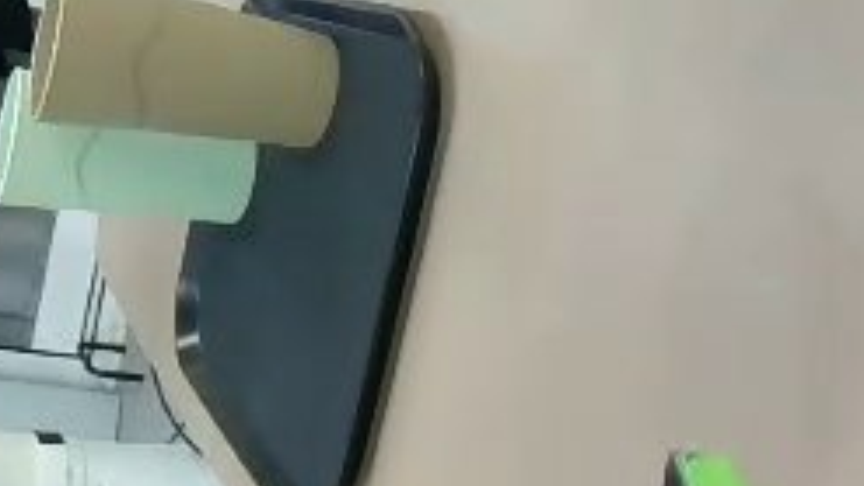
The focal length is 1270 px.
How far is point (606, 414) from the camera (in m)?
0.410
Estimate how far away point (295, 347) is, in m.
0.681
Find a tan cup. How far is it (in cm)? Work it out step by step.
Position in the image: (131, 54)
Endpoints: (40, 39), (328, 111)
Span in the image = √((328 - 40)² + (111 - 39)²) = 297 px
Actual span ≈ 16.1 cm
Distance from the camera = focal length × actual span / span in the image = 1270 × 16.1 / 297 = 68.8 cm
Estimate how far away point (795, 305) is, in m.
0.334
